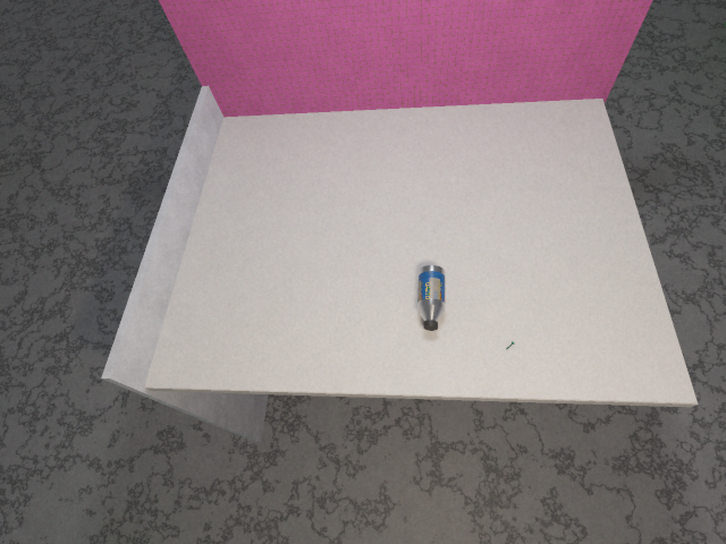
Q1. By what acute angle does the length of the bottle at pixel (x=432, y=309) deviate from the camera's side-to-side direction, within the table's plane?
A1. 85°

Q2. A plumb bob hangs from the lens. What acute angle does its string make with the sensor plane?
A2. 61°

